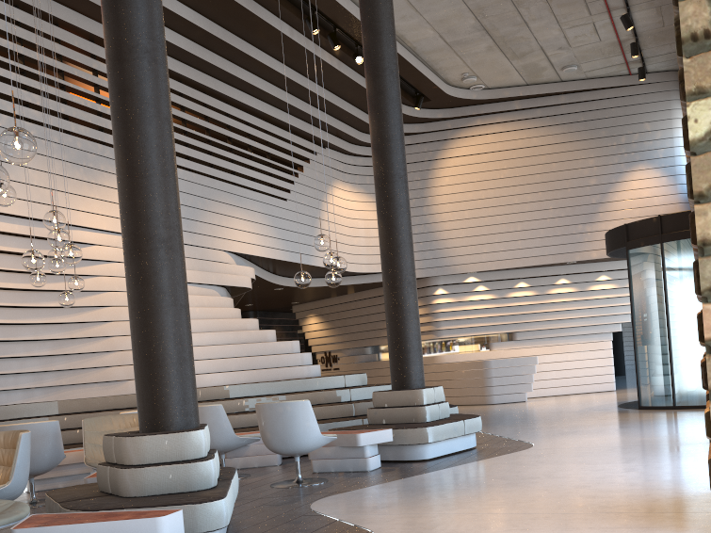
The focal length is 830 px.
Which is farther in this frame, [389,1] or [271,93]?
[271,93]

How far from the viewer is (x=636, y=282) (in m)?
12.4

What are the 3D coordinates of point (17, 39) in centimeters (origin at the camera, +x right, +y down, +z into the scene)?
(-368, -245, 941)

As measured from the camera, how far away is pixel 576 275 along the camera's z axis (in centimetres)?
1743

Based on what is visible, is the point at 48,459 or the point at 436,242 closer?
the point at 48,459

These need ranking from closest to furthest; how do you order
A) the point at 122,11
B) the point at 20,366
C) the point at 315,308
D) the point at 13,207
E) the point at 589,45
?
the point at 122,11 → the point at 13,207 → the point at 20,366 → the point at 589,45 → the point at 315,308

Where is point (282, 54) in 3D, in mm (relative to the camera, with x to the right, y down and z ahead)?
(-1104, -3148, 13009)

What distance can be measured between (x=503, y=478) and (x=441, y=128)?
11.5m

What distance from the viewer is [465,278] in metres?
17.2

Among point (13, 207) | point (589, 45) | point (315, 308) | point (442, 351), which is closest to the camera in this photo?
point (13, 207)

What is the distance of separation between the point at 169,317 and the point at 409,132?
12.7m

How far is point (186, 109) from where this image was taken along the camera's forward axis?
1227 centimetres

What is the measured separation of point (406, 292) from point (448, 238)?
8.12 m

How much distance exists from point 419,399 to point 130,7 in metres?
4.99

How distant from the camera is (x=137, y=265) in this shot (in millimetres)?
5091

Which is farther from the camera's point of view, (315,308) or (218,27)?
(315,308)

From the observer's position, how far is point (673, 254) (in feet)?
39.1

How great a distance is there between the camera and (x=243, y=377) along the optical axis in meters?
10.6

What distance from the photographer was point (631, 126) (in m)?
16.7

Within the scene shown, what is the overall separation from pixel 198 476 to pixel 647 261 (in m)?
9.18

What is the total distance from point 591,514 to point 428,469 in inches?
112

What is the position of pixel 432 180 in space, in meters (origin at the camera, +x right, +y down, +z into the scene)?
(1.57, -1.72, 17.28)

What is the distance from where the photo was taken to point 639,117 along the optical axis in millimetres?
16642
